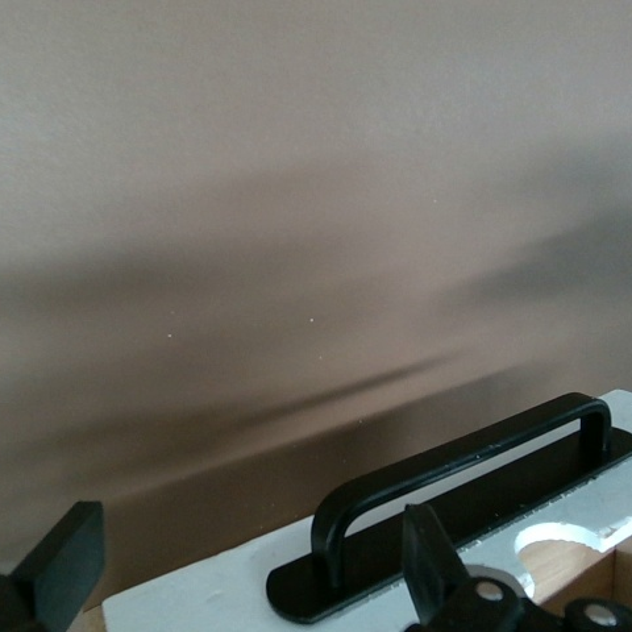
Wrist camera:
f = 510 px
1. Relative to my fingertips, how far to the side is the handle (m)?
0.043 to the right
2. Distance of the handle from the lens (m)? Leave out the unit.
0.198
